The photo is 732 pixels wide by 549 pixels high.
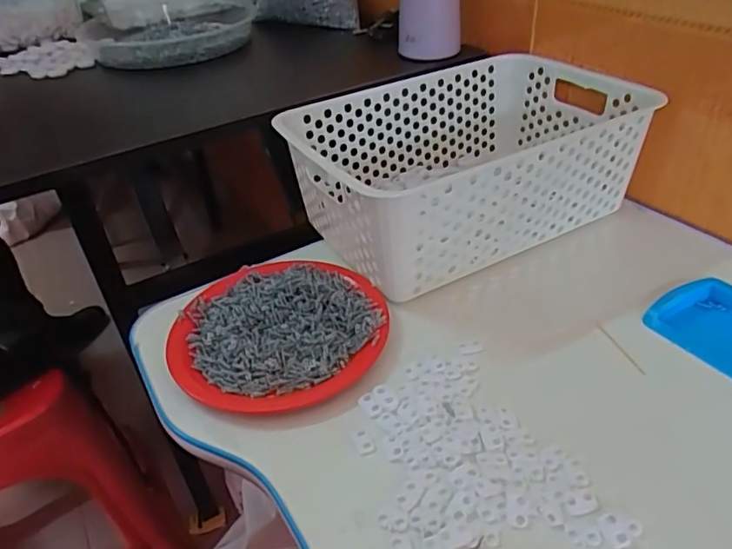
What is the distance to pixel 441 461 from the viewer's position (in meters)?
0.34

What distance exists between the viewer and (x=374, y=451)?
14.08 inches

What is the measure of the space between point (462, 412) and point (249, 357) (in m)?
0.16

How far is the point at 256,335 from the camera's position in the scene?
1.447ft

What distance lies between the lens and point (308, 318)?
17.65 inches

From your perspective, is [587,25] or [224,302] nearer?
[224,302]

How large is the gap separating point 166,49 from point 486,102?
386 millimetres

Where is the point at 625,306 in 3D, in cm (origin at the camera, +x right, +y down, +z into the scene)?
(20.3, 2.5, 44.2)

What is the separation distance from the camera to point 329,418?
381 mm

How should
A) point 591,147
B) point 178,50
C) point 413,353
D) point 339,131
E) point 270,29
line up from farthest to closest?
point 270,29, point 178,50, point 339,131, point 591,147, point 413,353

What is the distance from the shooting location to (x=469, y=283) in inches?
19.08

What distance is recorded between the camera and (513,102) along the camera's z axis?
63.2 cm

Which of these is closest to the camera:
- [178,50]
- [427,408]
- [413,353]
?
[427,408]

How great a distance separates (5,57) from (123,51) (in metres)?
0.21

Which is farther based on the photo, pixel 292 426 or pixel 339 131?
pixel 339 131

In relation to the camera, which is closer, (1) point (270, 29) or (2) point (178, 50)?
(2) point (178, 50)

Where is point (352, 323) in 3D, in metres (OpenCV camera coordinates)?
(-0.010, 0.038, 0.438)

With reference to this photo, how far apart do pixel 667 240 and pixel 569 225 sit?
85mm

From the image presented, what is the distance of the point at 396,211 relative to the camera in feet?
1.34

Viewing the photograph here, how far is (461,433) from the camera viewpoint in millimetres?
358

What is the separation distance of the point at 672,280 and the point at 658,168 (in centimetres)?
12.3

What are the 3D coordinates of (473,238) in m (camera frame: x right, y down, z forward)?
(0.086, -0.029, 0.456)

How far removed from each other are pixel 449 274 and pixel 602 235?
0.16 m
